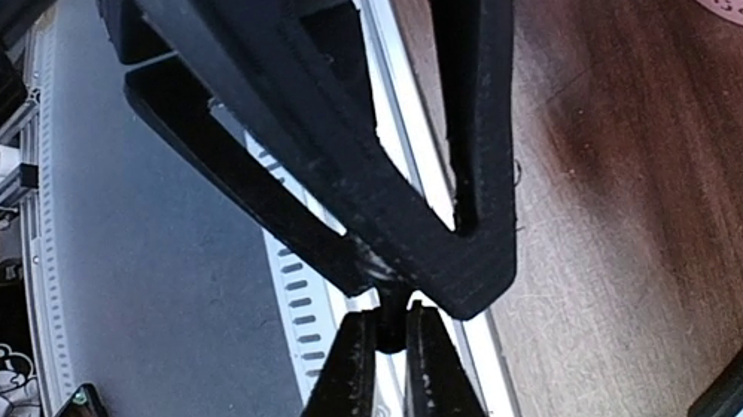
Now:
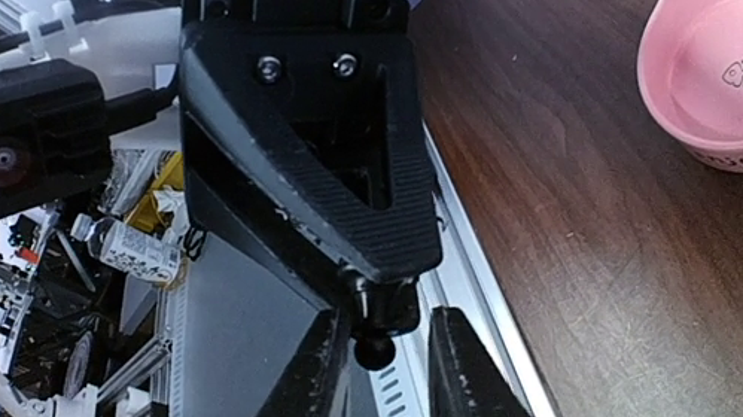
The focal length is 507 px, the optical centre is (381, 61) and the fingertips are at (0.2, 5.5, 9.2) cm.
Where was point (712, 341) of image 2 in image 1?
[655, 203]
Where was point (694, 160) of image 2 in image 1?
out of view
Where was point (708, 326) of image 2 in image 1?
[654, 184]
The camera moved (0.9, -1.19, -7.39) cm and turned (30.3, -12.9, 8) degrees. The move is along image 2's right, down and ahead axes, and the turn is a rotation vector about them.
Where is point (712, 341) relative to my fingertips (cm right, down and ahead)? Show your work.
Match in image 1: (655, 203)
Lens distortion: too large to triangulate
Depth by eye ≈ 18.6 cm
Right of the camera ≈ 16.4 cm
Down from the camera ≈ 13.8 cm
Offset = (right, down, depth) − fingertips = (16.4, 13.8, 18.6) − (0.2, 5.5, 9.2) = (16.2, 8.3, 9.4) cm
Would the fingertips close on that exact spot? no
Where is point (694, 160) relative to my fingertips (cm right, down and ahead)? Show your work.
Match in image 1: out of view, so can't triangulate
Depth by eye ≈ 25.0 cm
Right of the camera ≈ 18.1 cm
Down from the camera ≈ 5.7 cm
Offset = (right, down, depth) − fingertips = (18.1, 5.7, 25.0) − (0.2, 5.5, 9.2) = (17.9, 0.2, 15.8) cm
Would the fingertips close on that exact spot? no
